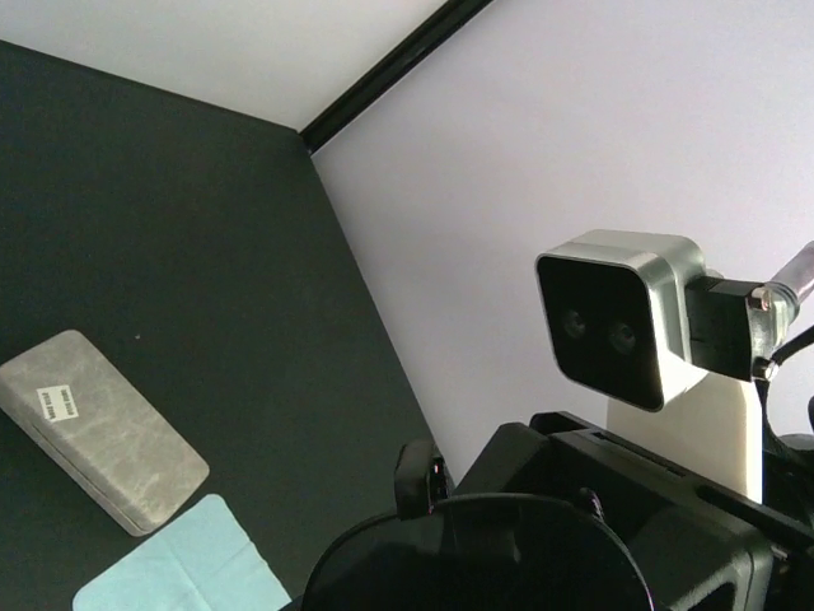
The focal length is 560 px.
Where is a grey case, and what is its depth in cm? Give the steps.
Location: (61, 391)
Endpoints: (23, 354), (179, 506)
Size in the image = √((179 − 23)² + (506 − 354)²) = 218 px
True size ≈ 15.7 cm
Depth = focal length × true size ÷ size in the image = 560 × 15.7 ÷ 218 = 40.3 cm
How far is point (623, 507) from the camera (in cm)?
14.4
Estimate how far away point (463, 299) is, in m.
0.825
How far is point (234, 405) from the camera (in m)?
0.556
